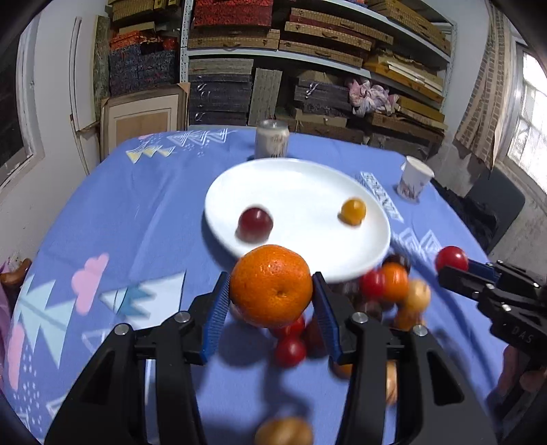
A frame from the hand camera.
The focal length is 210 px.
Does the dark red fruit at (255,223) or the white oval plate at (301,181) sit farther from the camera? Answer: The white oval plate
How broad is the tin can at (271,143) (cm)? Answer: 6.1 cm
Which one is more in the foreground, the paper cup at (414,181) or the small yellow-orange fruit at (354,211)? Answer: The small yellow-orange fruit
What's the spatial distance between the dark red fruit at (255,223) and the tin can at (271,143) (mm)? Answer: 197 mm
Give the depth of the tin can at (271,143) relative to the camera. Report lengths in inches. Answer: 14.2 in
